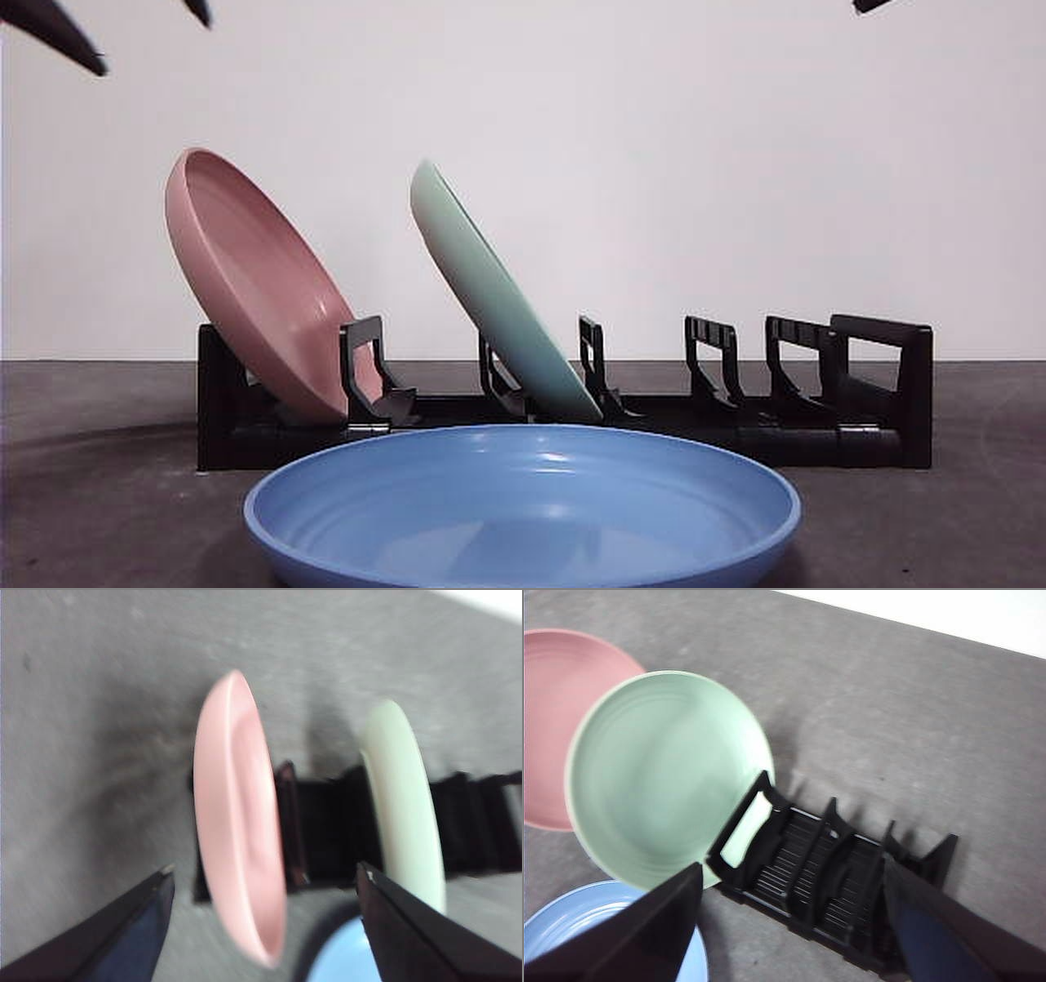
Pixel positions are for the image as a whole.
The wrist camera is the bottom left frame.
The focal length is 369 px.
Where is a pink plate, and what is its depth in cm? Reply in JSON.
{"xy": [238, 819], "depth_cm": 19.3}
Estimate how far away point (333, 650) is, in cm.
50.5
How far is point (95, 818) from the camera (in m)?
0.326
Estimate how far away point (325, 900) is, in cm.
38.5
